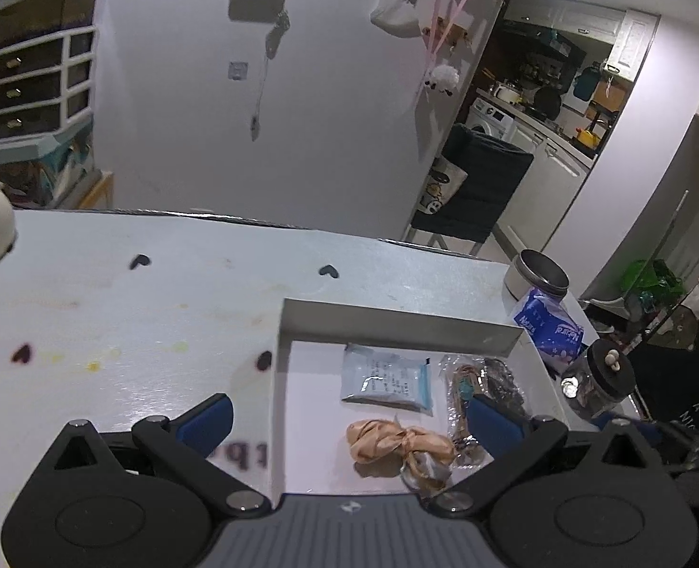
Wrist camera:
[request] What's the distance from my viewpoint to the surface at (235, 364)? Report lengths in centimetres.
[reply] About 34.1 cm.
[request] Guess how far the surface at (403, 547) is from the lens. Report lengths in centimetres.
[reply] About 4.4 cm.
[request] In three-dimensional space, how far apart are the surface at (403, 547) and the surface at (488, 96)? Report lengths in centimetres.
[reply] About 314.4 cm.
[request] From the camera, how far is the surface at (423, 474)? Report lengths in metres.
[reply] About 0.268 m.
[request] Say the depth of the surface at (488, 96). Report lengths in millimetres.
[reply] About 2491 mm.
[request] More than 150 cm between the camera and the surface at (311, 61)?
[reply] No.
